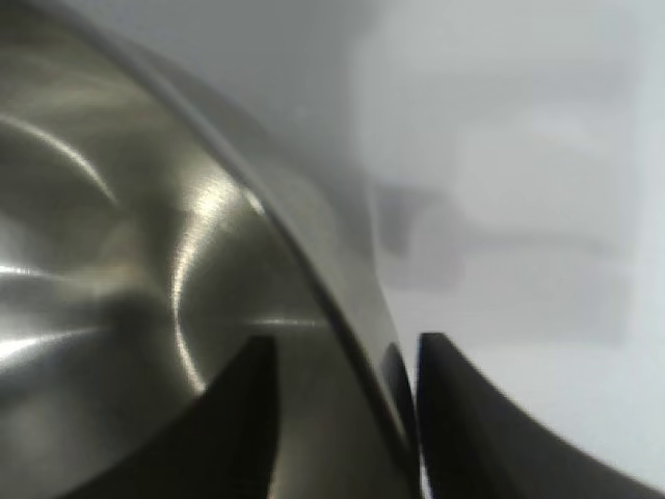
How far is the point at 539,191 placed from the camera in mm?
147

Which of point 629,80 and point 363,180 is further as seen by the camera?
point 363,180

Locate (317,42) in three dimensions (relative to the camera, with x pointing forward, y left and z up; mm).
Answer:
(156, 5, 57)

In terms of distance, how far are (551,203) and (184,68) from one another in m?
0.117

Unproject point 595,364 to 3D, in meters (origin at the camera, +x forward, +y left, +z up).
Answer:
(0.152, -0.073, -0.036)

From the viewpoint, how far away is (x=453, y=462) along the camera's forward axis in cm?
8.9

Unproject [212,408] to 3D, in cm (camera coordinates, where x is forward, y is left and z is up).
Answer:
(8.7, 2.0, -2.8)

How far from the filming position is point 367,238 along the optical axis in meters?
0.163

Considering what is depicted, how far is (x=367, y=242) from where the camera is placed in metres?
0.163

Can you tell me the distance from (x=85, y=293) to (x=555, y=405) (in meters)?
0.141

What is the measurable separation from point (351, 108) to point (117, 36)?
81 mm

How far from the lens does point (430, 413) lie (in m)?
0.104

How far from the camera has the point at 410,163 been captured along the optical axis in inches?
6.12

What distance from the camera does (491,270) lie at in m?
0.155

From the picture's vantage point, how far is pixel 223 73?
0.166 m

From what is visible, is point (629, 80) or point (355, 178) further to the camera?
point (355, 178)

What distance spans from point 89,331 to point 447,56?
12.8 centimetres

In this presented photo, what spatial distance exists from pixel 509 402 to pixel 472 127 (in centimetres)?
8.4

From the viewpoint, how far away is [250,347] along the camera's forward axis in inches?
4.31

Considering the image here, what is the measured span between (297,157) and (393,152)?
0.097ft
